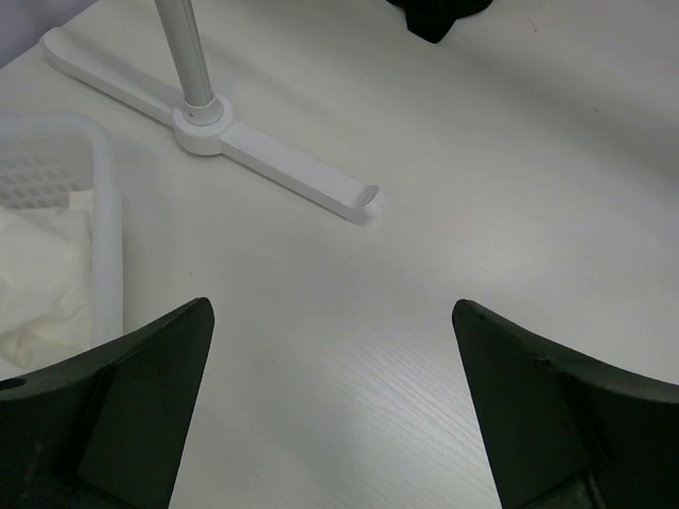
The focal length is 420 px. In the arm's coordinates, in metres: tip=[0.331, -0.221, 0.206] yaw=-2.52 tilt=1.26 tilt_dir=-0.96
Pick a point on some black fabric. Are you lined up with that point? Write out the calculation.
Black fabric: at (430, 18)
Spot straight below the gripper: (328, 376)
Offset right in the picture ≈ 0.106 m
Offset up in the picture ≈ 0.384 m
Picture right, in the arm's axes = (cos(yaw), sin(yaw)) = (cos(-2.52), sin(-2.52)) = (-0.813, -0.582)
Picture up, in the arm's axes = (-sin(yaw), cos(yaw)) = (0.582, -0.813)
Move = offset right × picture right + offset up × picture up = 0.106 × (-0.813, -0.582) + 0.384 × (0.582, -0.813) = (0.137, -0.374) m
Goal = tip + move = (0.331, -0.221) + (0.137, -0.374) = (0.468, -0.595) m
Distance to move = √(0.137² + (-0.374)²) = 0.398 m
Lined up (within 0.02 m)? 0.398 ≥ 0.02, so no
